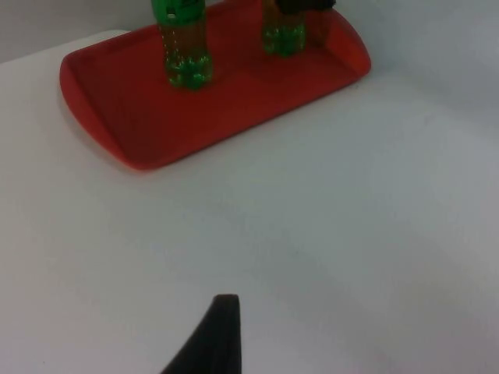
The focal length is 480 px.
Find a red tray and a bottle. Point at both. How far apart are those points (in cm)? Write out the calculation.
Red tray: at (148, 122), depth ≈ 57.4 cm
Bottle: at (181, 19), depth ≈ 53.5 cm
Offset across the image ≈ 11.8 cm
Depth offset = 57.4 - 53.5 = 3.9 cm
Distance = √(offset across the image² + depth offset²) = √(11.8² + 3.9²) = 12.4 cm
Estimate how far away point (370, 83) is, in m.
0.624
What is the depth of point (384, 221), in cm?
48.0
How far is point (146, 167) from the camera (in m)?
0.518
